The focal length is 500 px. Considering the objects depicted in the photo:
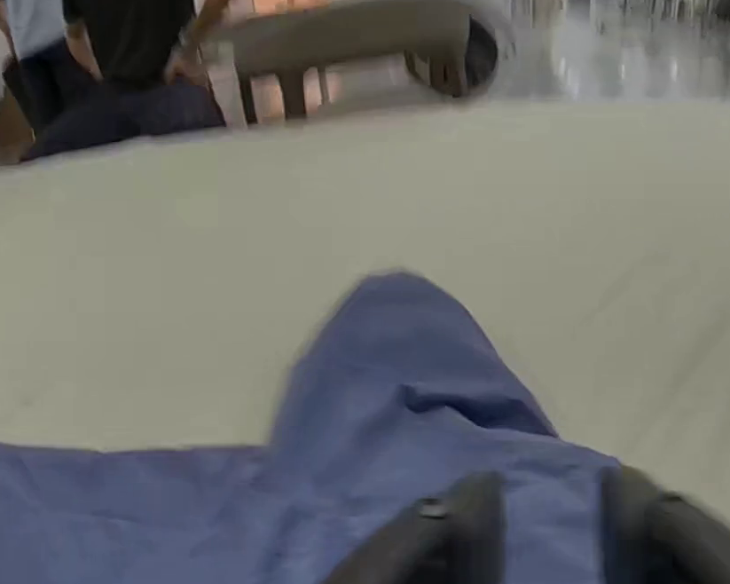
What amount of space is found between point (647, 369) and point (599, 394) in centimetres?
3.7

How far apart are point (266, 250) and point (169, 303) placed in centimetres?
10.1

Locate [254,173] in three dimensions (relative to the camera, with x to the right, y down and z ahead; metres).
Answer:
(-0.151, -0.148, 0.655)

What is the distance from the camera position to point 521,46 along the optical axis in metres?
1.616

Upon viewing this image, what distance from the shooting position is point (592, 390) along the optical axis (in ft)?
0.851

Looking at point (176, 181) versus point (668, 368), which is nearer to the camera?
point (668, 368)

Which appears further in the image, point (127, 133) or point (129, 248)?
point (127, 133)

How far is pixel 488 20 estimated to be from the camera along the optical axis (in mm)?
1580

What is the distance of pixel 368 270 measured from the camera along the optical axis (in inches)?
16.09

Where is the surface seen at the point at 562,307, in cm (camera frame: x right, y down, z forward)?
(13.2, 1.1, 32.2)

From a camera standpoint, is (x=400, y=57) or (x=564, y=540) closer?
(x=564, y=540)

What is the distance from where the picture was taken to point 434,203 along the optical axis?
1.592ft

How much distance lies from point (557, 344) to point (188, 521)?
9.39 inches

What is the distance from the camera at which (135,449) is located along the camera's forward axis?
0.303 metres

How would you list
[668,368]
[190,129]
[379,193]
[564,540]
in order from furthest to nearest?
[190,129] → [379,193] → [668,368] → [564,540]

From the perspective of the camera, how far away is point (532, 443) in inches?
8.87

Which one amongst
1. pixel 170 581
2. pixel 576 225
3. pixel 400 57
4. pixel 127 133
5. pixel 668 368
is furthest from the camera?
pixel 127 133

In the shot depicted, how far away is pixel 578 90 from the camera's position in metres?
2.894

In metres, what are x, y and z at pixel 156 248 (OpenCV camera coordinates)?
(-0.225, -0.040, 0.523)

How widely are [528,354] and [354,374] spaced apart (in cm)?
10.6

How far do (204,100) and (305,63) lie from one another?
1.458 feet

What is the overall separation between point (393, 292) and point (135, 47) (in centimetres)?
140.1

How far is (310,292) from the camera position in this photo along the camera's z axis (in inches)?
15.76
